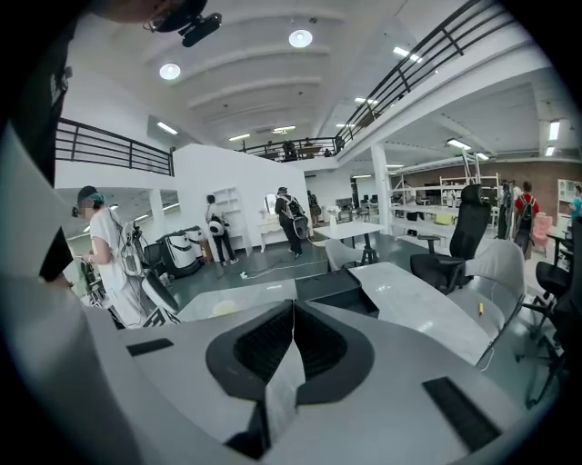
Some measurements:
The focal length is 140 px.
Compute the depth of the spot at (299, 151) in camera coordinates.
A) 786 cm
B) 502 cm
C) 204 cm
D) 320 cm
B) 502 cm
Which one is farther, camera-wise: the spot at (263, 238) or the spot at (367, 229)?
A) the spot at (367, 229)
B) the spot at (263, 238)
B) the spot at (263, 238)
Say which is more distant from the camera: the spot at (210, 153) or the spot at (294, 107).
A) the spot at (210, 153)
B) the spot at (294, 107)
B) the spot at (294, 107)
depth from camera for the spot at (220, 184)
A) 176 cm
B) 342 cm
B) 342 cm
the camera and the spot at (252, 253) less than 200 cm apart?
A) Yes
B) No
B) No
